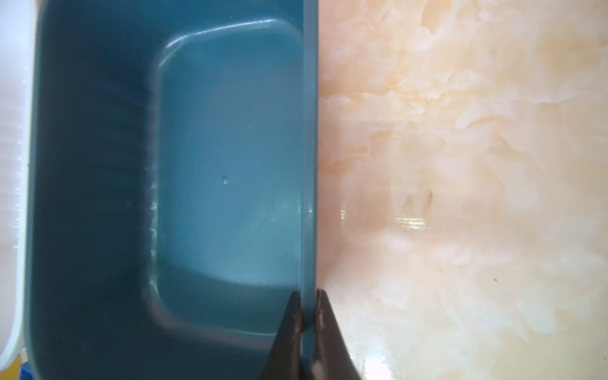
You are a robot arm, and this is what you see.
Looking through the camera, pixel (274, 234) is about 14.9 cm away.
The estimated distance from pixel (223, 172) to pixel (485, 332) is 19.2 cm.
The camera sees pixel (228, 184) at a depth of 15.7 cm.
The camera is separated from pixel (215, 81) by 16.1 cm.
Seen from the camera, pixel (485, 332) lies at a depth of 12.4 cm.
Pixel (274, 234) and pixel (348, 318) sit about 7.2 cm from each other.
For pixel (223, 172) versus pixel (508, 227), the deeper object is pixel (223, 172).
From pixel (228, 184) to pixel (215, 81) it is 7.4 cm.
